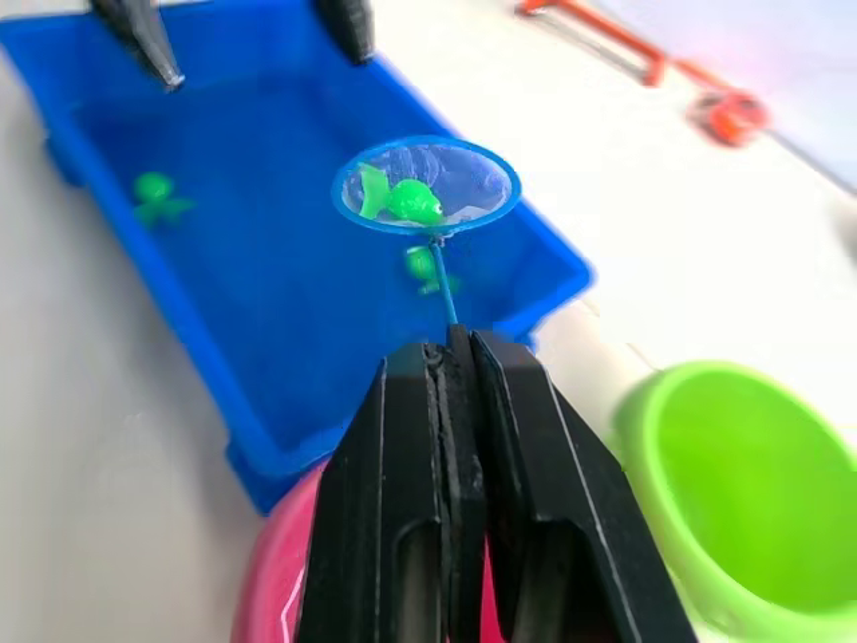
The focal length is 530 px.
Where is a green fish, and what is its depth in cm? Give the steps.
Location: (411, 201)
Opposite edges: (362, 191), (438, 200)
Size in pixels = sqrt((438 - 362)^2 + (200 - 191)^2) = 77 px
True size: about 3.0 cm
Distance = focal length * true size / size in pixels = 530 * 3.0 / 77 = 20.6 cm
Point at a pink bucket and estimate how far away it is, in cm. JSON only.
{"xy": [269, 606], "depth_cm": 15.3}
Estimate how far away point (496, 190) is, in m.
0.202
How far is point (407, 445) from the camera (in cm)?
6.2
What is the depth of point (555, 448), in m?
0.063
